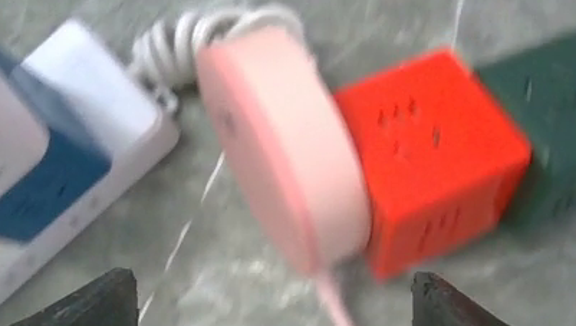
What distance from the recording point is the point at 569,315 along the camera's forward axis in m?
0.272

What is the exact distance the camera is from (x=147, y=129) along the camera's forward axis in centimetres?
29.7

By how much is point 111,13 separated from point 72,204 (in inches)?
4.56

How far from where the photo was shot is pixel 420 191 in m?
0.215

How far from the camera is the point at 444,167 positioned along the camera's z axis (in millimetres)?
220

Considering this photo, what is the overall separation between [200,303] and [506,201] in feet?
0.491

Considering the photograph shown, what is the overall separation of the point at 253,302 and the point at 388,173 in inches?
4.39

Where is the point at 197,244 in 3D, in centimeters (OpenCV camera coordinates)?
(-4.5, 4.1, 30.7)

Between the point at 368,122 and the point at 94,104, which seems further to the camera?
the point at 94,104

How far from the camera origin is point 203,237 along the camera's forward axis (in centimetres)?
30.8

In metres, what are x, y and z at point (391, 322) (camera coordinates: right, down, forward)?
(0.048, 0.074, 0.283)

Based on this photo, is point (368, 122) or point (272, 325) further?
point (272, 325)

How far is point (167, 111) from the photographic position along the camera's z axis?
0.313 meters

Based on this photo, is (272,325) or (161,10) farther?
(161,10)

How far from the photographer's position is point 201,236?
0.308m

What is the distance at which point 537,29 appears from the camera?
0.309m

